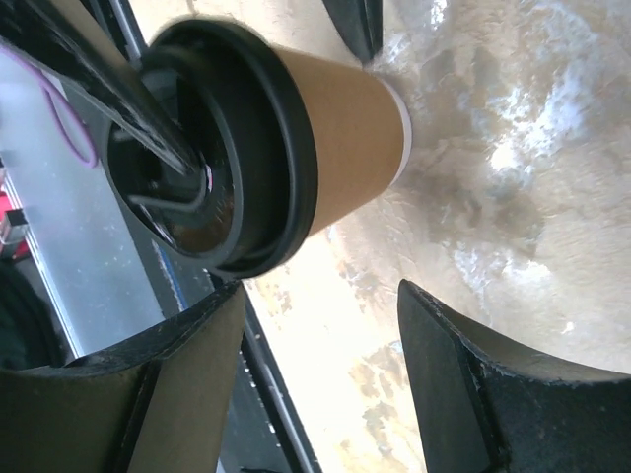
Checking: how far is the spot at pixel [225, 213] from my camera right now in inches? Answer in JSON.
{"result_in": 4.6}
Checking: how far is the spot at pixel [264, 160] from my camera right now in inches? Answer in JSON.
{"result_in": 4.3}
Checking: how far is the spot at pixel [469, 369] from my camera right now in inches? Answer in JSON.
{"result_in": 3.0}
Checking: how far is the spot at pixel [519, 77] from my camera right now in inches? Answer in JSON.
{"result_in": 5.8}
